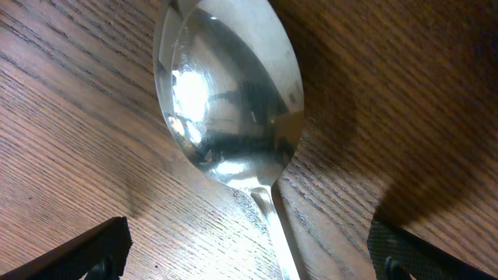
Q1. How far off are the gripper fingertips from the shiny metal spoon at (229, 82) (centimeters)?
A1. 5.6 cm

